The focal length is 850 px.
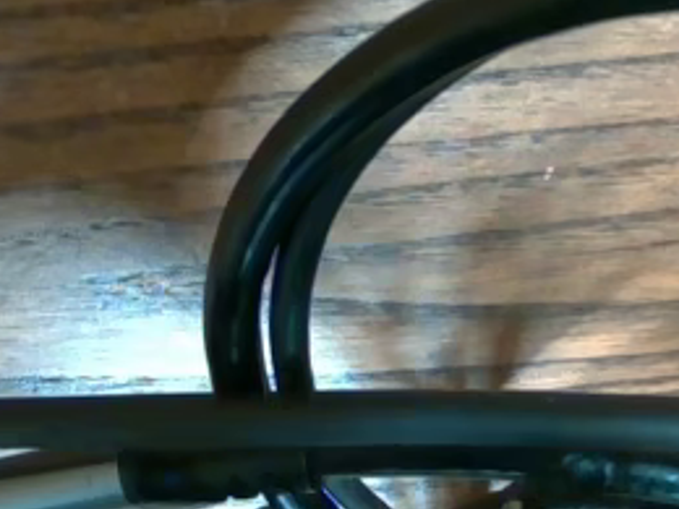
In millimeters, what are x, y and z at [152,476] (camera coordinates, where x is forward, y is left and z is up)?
(92, 20, -24)

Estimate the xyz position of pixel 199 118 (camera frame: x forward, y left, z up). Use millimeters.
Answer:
(104, 17, 16)

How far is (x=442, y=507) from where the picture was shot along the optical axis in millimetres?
134

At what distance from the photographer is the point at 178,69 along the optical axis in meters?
0.101

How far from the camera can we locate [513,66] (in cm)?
10.7

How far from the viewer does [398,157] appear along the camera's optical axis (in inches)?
4.34

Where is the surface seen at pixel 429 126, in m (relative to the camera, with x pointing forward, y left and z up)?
(0.109, -0.012, 0.016)

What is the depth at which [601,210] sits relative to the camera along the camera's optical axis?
0.118 meters

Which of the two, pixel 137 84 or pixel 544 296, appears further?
pixel 544 296

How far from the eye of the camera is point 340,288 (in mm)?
117

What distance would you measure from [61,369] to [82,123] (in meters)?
0.034

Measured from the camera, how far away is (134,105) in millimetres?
102

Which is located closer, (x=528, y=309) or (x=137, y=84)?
(x=137, y=84)

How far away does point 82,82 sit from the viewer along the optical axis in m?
0.100

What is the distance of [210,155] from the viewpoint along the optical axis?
0.106 meters

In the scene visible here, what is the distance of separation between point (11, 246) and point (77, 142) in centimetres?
1.6
